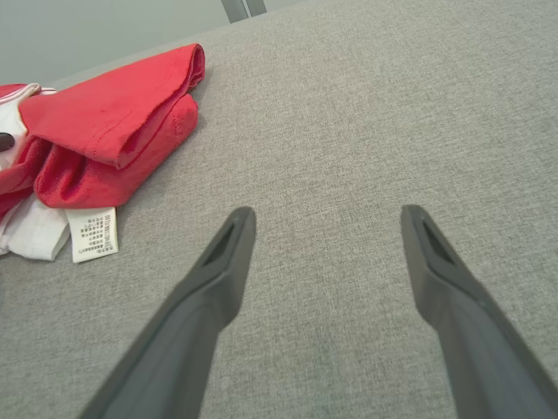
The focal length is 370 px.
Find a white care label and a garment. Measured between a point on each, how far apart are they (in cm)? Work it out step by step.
White care label: pixel (93, 223), depth: about 20.4 cm
Garment: pixel (99, 131), depth: about 19.9 cm
Gap in the image plane: about 5.2 cm
Depth gap = 20.4 - 19.9 = 0.5 cm
Straight-line distance = sqrt(gap in the image plane^2 + depth gap^2) = sqrt(5.2^2 + 0.5^2) = 5.2 cm
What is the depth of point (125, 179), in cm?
21.1
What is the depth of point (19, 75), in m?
0.716
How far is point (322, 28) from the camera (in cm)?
32.6
